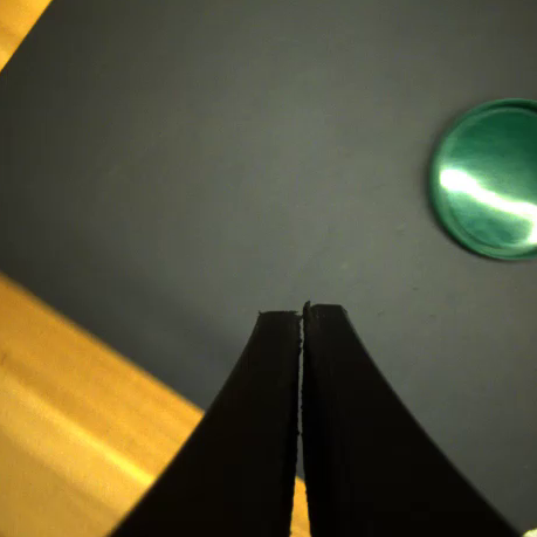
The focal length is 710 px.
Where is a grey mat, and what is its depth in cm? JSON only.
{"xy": [228, 153], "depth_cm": 33.9}
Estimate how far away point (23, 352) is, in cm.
33.2
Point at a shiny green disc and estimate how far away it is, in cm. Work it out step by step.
Location: (511, 178)
Edges: (510, 100), (510, 260)
Size in pixels = 260 - 100 = 160 px
Actual size ~ 7.6 cm
Distance from the camera = focal length * actual size / size in pixels = 710 * 7.6 / 160 = 33.7 cm
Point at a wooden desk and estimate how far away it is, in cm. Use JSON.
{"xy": [29, 422], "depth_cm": 32.9}
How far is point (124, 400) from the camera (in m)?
0.329
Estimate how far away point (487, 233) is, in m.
0.336
